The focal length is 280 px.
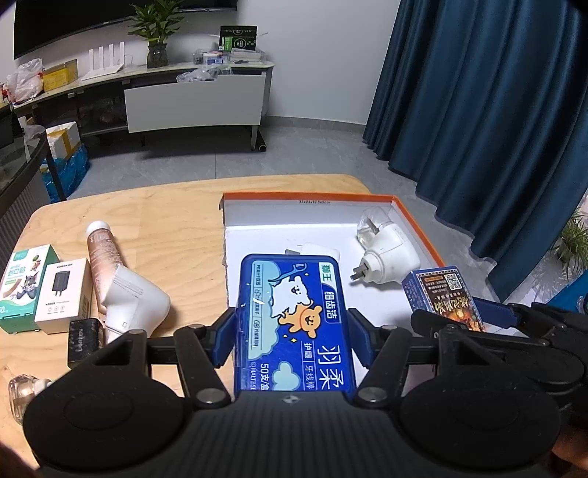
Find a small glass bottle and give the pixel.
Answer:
(22, 393)

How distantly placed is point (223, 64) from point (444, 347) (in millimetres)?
1286

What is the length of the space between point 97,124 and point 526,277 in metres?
1.987

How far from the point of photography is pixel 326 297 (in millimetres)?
144

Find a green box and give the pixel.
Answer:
(24, 283)

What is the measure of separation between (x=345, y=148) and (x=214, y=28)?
41.07 inches

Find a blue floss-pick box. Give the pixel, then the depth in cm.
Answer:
(290, 316), 13.4 cm

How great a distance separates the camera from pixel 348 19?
1.124 meters

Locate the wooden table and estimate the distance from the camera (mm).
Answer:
(165,217), 330 mm

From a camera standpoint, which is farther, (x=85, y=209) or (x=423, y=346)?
(x=85, y=209)

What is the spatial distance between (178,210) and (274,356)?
0.934ft

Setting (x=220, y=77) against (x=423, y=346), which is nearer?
(x=423, y=346)

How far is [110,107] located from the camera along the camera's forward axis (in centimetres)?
97.0

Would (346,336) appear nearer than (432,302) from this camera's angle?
Yes

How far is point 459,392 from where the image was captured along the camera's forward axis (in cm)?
5.4

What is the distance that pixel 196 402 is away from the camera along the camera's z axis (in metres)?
0.058

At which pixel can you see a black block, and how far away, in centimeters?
(83, 340), 17.5 centimeters

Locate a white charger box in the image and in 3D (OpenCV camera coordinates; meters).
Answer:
(64, 294), at (-0.221, 0.042, 0.194)

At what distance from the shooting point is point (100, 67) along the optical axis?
3.102 ft

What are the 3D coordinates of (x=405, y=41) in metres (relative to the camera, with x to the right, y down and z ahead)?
(0.616, -1.148, 1.081)

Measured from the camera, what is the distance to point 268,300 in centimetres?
13.9

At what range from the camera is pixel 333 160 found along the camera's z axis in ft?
4.537

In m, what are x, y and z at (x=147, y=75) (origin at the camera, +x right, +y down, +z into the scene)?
(-0.642, -0.771, 0.897)
